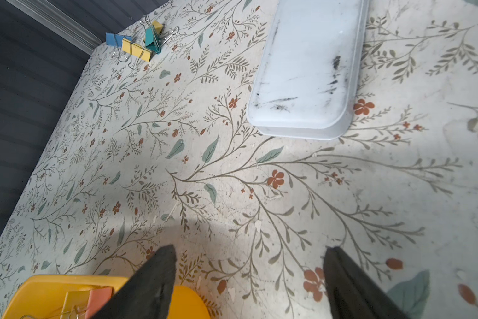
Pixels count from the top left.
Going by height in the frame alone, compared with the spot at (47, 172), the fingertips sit lower.
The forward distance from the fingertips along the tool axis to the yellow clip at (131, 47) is 0.363 m.
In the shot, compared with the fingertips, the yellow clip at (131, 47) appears higher.
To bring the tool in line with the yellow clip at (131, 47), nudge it left.
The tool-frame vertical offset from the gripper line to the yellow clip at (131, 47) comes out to 0.049 m up.
